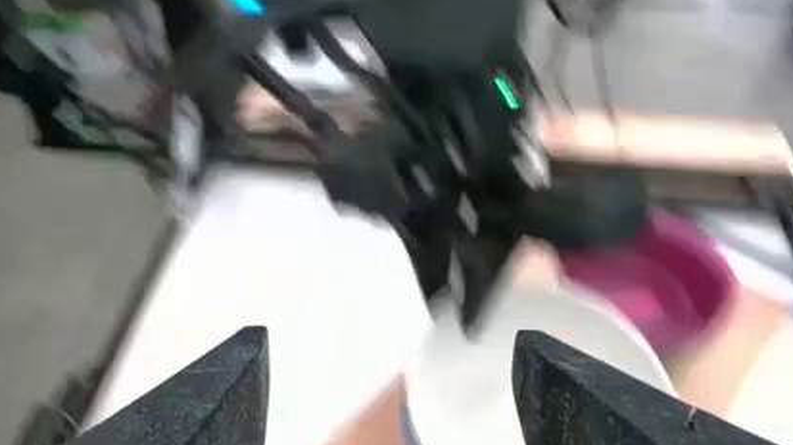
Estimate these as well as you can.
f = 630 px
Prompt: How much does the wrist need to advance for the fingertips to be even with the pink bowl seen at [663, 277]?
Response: Around 0.35 m forward.

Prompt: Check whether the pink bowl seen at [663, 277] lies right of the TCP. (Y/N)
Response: Y

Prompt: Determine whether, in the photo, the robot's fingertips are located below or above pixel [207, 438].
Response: In the photo, the robot's fingertips are above pixel [207, 438].

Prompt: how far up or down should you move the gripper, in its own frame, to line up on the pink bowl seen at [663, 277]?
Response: Move the gripper 0.13 m down.

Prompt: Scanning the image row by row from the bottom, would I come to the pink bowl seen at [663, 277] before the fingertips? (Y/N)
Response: N.

